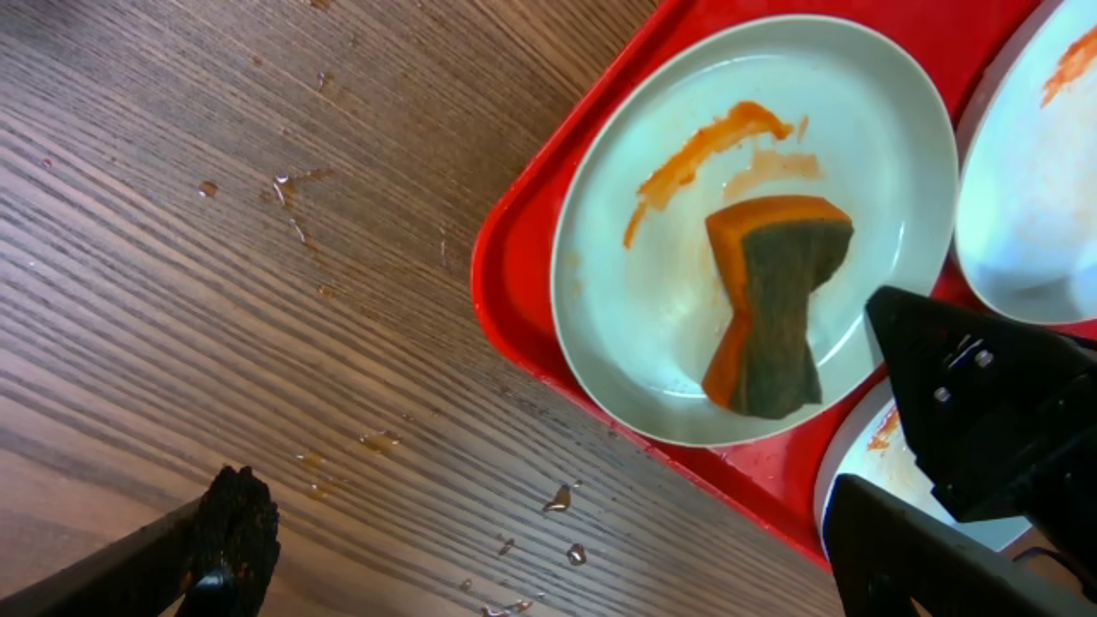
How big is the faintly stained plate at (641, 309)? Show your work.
True size ≈ 18.2 cm
Opposite edges: (622, 420), (882, 38)
Apparent size = √((882 - 622)² + (420 - 38)²) = 462 px
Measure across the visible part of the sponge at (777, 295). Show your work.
True size ≈ 9.5 cm
Opposite edges: (775, 417), (780, 196)
Apparent size = √((780 - 775)² + (417 - 196)²) = 221 px
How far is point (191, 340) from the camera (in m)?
0.214
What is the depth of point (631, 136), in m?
0.213
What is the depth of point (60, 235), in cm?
19.1
